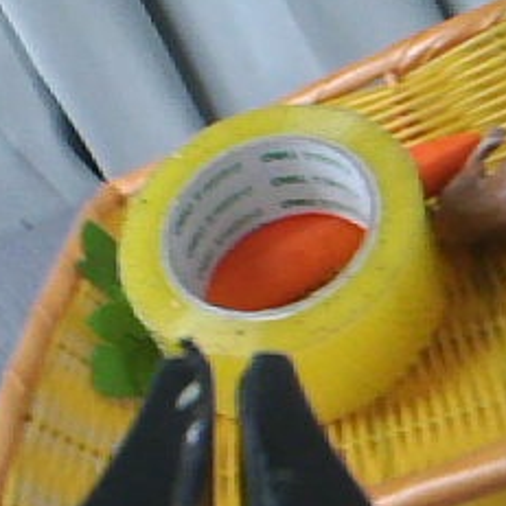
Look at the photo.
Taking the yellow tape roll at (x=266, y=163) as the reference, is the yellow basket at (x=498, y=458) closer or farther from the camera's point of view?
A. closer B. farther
A

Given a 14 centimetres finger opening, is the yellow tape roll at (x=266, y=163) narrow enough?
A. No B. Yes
B

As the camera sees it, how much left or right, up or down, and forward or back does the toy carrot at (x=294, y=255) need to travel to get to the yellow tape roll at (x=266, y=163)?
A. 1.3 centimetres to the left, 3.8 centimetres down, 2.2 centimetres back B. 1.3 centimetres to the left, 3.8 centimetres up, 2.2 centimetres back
B

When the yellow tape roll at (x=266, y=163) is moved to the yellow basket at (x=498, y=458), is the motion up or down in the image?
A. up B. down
B

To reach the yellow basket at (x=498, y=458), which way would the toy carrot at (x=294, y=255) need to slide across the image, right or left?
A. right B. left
A

